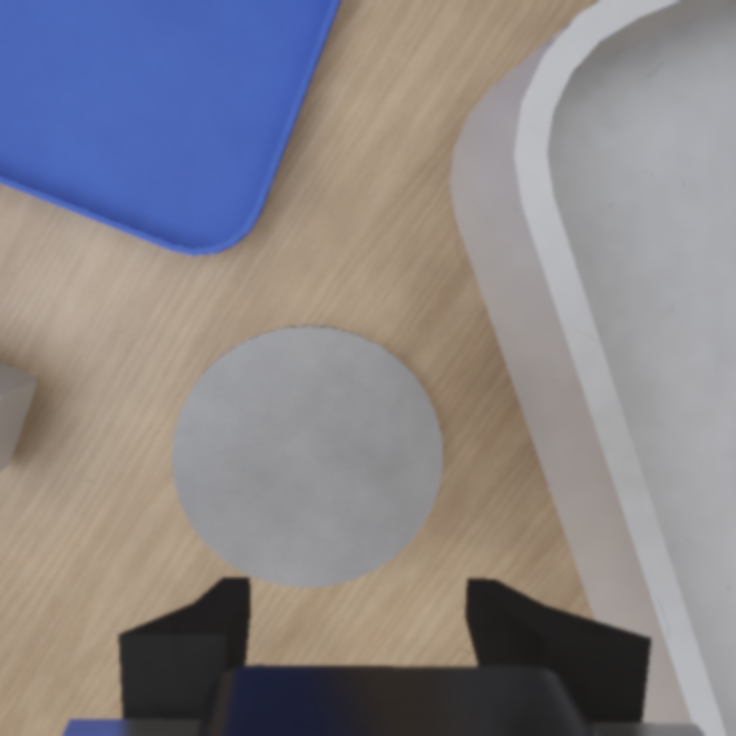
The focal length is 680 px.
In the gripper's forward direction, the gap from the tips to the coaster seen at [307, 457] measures 101 mm.
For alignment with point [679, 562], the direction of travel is right.
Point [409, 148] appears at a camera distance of 225 mm.
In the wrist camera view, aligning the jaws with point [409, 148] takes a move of 24 mm to the right and 102 mm up.
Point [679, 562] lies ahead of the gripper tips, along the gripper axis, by 104 mm.
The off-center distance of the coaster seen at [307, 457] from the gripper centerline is 10 mm to the left.
